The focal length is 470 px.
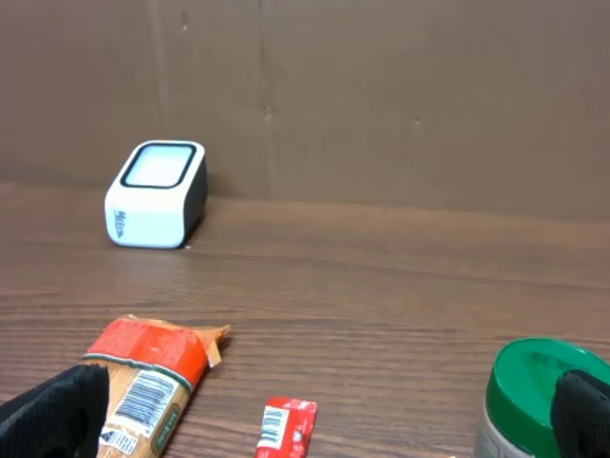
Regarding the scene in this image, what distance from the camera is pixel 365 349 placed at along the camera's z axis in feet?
1.224

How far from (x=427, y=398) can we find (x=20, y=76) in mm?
665

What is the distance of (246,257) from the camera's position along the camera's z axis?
50.6cm

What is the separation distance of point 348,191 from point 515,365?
410 millimetres

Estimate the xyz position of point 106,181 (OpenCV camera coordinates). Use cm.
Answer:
(-29.0, -7.0, 69.9)

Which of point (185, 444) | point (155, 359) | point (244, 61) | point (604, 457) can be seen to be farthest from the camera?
point (244, 61)

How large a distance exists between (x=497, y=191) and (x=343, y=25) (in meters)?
0.279

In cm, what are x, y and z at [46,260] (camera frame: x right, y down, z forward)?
(-27.3, 3.3, 50.9)

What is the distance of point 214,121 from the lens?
24.45 inches

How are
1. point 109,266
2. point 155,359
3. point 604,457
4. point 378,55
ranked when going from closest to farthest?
point 604,457 → point 155,359 → point 109,266 → point 378,55

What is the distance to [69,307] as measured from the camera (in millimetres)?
434

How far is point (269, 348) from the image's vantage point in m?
0.379

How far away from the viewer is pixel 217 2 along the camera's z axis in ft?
1.817

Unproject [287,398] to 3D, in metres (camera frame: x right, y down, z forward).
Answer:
(-0.012, 0.119, 0.332)

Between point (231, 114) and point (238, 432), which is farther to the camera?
point (231, 114)

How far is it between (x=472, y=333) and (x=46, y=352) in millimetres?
346

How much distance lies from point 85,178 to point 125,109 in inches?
5.31

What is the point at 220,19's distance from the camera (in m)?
0.562

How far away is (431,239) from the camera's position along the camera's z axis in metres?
0.533

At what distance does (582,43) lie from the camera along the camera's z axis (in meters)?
0.487

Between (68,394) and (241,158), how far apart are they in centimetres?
56.5

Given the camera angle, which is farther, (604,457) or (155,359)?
(155,359)
